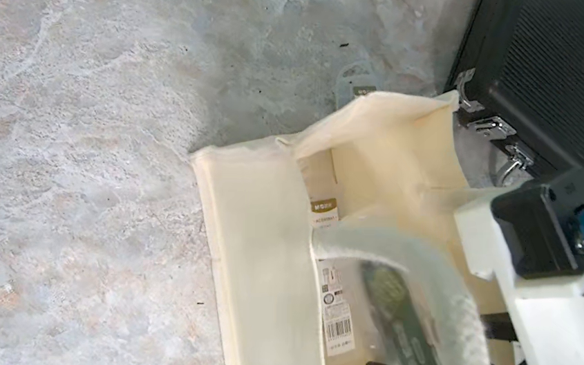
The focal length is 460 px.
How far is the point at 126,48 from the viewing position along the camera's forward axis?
347mm

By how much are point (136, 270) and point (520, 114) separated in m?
0.353

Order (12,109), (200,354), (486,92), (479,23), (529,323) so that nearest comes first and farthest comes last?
(529,323) < (12,109) < (200,354) < (486,92) < (479,23)

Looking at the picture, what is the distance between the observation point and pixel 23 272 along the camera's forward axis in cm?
31.8

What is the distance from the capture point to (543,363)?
178 mm

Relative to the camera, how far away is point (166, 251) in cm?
35.3

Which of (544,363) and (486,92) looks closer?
(544,363)

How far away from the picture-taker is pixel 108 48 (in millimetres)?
343

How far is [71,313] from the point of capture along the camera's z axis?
1.077 feet

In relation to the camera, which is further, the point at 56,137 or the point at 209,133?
the point at 209,133

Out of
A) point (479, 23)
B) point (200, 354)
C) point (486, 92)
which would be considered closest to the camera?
point (200, 354)

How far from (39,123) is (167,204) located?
100mm

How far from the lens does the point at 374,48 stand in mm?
434

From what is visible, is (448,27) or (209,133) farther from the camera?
(448,27)

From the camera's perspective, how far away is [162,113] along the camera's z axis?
1.163ft

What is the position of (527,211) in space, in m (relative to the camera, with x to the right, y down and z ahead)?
(0.087, 0.010, 0.167)

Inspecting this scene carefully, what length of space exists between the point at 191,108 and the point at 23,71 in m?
0.112

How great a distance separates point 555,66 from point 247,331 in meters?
0.377

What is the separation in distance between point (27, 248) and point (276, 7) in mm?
252

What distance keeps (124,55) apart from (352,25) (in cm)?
20.3

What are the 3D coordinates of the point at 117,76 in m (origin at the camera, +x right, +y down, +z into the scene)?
(-0.126, -0.074, 0.344)

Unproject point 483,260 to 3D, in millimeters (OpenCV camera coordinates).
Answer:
(78, 29, 189)

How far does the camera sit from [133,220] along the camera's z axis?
34.5 cm
